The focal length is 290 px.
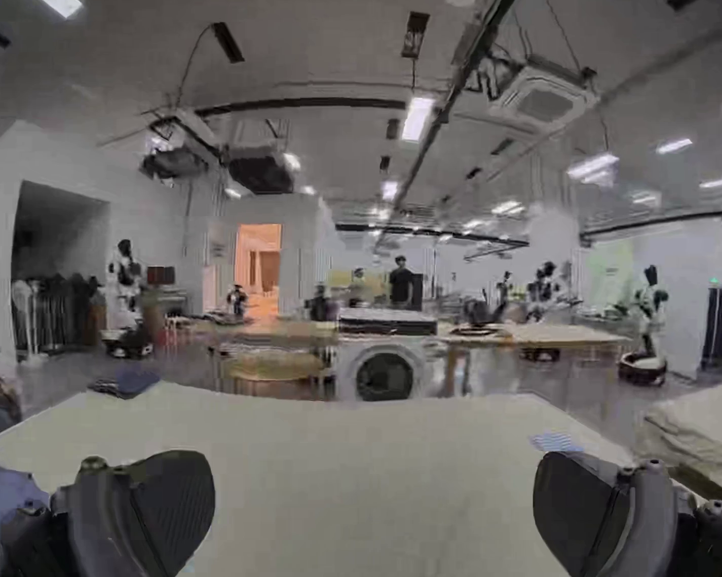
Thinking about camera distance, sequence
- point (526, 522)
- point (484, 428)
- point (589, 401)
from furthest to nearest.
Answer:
point (589, 401) → point (484, 428) → point (526, 522)

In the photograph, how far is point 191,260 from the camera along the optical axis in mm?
5752

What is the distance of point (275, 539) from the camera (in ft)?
1.274

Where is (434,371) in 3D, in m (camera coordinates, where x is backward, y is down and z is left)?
(-1.645, 0.499, -0.442)

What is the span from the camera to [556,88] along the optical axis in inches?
85.61

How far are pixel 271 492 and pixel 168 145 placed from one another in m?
6.370

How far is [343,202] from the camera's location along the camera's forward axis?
27.888ft

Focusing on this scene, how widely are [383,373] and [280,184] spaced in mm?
5726

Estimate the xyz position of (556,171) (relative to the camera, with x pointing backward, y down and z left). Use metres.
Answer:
(-5.837, -3.093, -4.877)

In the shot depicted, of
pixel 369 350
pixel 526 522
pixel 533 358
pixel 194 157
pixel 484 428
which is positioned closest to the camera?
pixel 526 522

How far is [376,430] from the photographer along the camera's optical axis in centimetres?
86.5

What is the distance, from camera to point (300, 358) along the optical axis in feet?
7.218

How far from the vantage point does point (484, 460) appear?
2.179 ft

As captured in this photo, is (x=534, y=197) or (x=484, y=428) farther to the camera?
(x=534, y=197)

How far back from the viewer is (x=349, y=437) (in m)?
0.821

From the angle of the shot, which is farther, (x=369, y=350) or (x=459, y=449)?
(x=369, y=350)

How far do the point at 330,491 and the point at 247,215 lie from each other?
7014 millimetres

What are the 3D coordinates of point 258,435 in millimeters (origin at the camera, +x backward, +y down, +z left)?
(-790, 453, 329)

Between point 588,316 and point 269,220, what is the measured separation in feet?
22.844

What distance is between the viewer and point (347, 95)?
12.911 feet

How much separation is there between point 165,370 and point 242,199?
16.356 ft

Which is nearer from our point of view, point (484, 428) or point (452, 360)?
point (484, 428)

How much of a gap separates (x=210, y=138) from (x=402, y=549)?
18.150 feet
